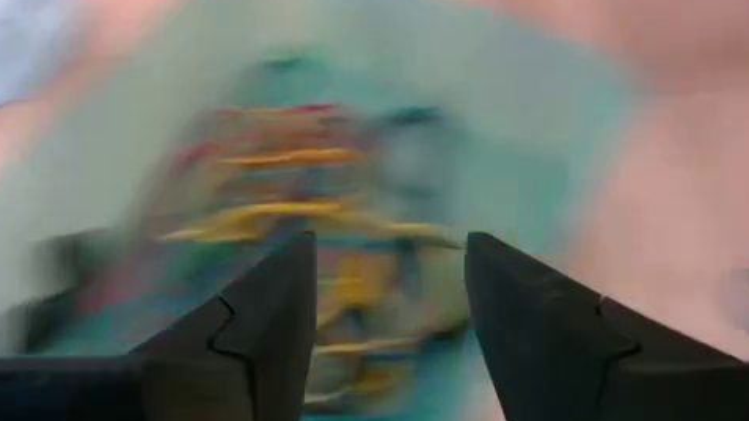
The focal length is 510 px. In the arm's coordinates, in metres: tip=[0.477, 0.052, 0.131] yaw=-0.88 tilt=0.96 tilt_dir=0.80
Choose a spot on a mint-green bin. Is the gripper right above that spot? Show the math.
Mint-green bin: at (531, 66)
Spot straight below the gripper: (415, 367)
Offset right in the picture: about 0.072 m
Offset up in the picture: about 0.145 m
Picture right, in the arm's axes = (cos(yaw), sin(yaw)) = (cos(-0.88), sin(-0.88)) = (0.637, -0.771)
Picture up, in the arm's axes = (-sin(yaw), cos(yaw)) = (0.771, 0.637)
Move = offset right * picture right + offset up * picture up = 0.072 * (0.637, -0.771) + 0.145 * (0.771, 0.637) = (0.158, 0.037) m
New position = tip + move = (0.477, 0.052) + (0.158, 0.037) = (0.635, 0.089) m
Distance to move = sqrt(0.158^2 + 0.037^2) = 0.162 m
Lined up (within 0.02 m)? 0.162 >= 0.02, so no
